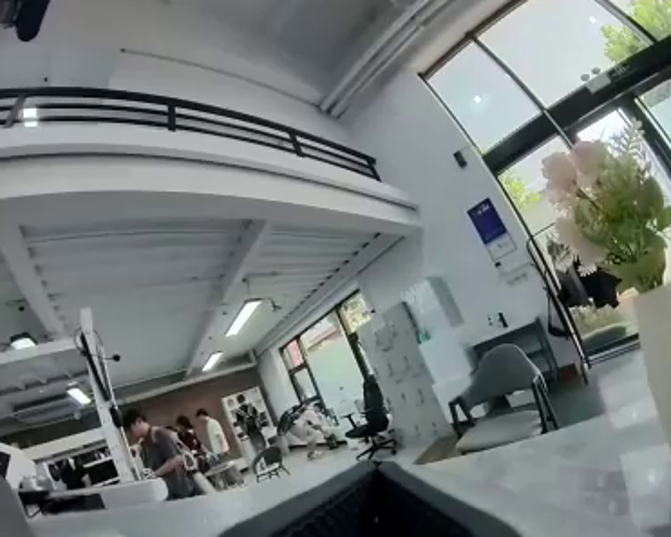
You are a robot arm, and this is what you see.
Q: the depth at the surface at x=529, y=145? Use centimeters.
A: roughly 263.6 cm
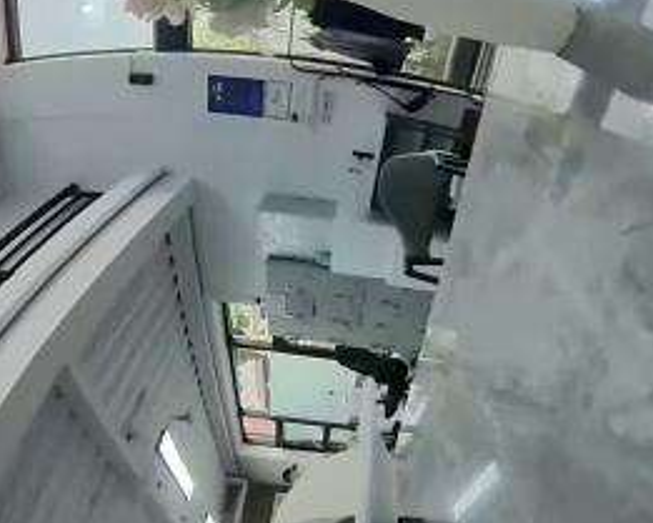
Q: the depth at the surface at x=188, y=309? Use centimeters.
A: roughly 427.3 cm
